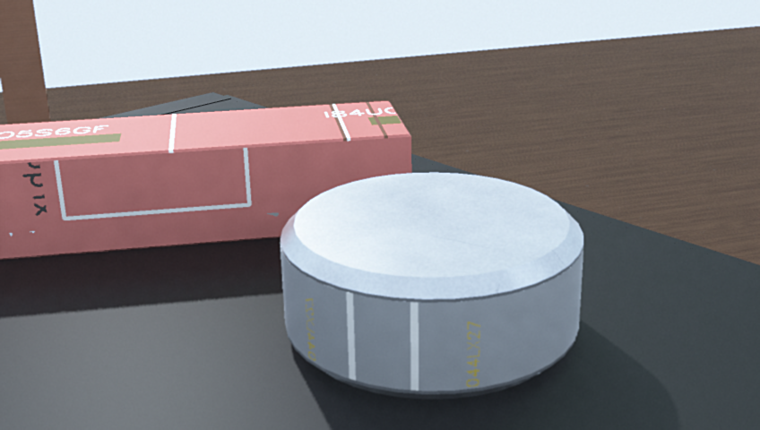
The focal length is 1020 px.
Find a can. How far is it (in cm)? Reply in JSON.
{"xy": [432, 284], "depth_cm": 25.2}
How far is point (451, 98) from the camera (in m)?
4.735
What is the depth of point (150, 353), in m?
0.291
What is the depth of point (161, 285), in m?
0.332
